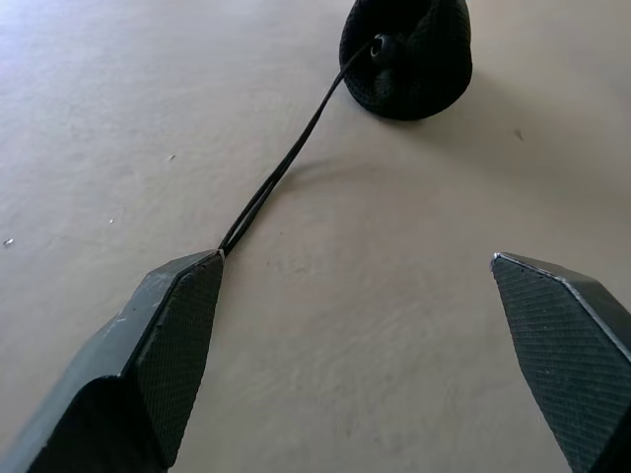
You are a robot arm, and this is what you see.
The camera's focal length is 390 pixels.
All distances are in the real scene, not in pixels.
The segment joining point (382, 215) and point (211, 288) has a length of 8.2 centimetres.
From the lens, point (159, 444) is about 6.4 centimetres away.
For point (211, 288) versus point (382, 215), the deeper object is point (382, 215).
Along the camera's viewing axis, point (192, 332) is 8.0 centimetres out.
The distance from the camera to point (602, 323) is 6.3 centimetres.
The range from the camera to point (1, 249) is 11.9 centimetres.
Point (546, 359) appears at a camera distance of 7.8 centimetres.
